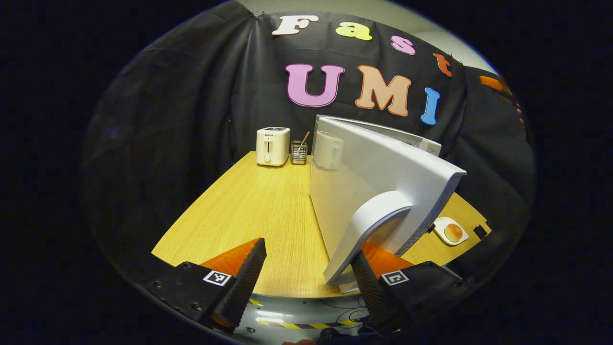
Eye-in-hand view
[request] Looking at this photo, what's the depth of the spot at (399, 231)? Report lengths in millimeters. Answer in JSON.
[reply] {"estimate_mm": 93}
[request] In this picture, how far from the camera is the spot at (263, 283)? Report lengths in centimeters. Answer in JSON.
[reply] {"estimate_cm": 17.5}
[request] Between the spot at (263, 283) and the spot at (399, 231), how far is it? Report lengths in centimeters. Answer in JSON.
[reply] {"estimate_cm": 21.5}
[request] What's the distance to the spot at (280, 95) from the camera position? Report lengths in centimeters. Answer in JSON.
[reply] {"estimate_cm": 69.0}
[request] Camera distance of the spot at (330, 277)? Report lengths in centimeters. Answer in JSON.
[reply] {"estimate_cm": 13.4}
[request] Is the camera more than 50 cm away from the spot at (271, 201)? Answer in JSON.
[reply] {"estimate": false}
